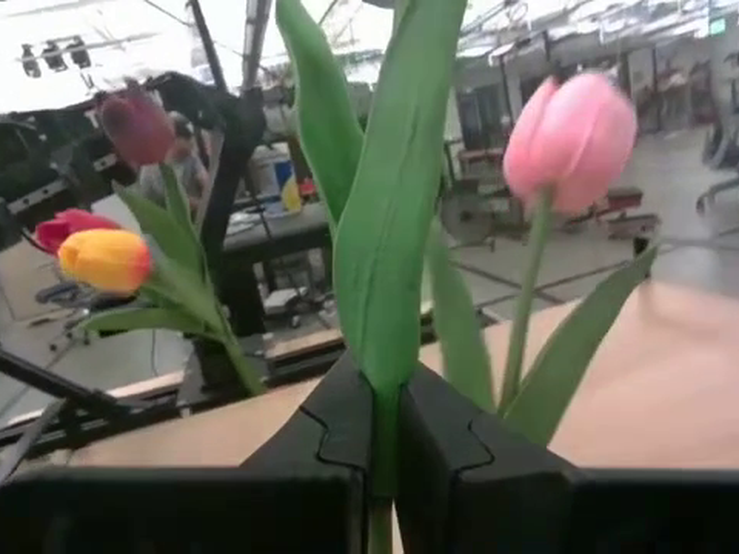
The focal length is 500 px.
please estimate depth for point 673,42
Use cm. The camera is 425.5 centimeters from point 673,42.
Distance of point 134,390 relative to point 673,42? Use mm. I'd say 4959 millimeters.
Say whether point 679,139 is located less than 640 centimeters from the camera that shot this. yep
